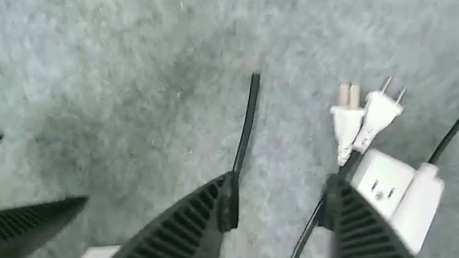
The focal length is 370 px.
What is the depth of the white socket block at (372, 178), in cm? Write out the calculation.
Real size ≈ 3.3 cm
Edges: (357, 170), (402, 194)
Size in pixels = √((402 − 357)² + (194 − 170)²) = 51 px
Depth = focal length × real size / size in pixels = 370 × 3.3 / 51 = 23.9 cm
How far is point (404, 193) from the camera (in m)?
0.244
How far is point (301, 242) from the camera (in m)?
0.261
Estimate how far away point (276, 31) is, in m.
0.255
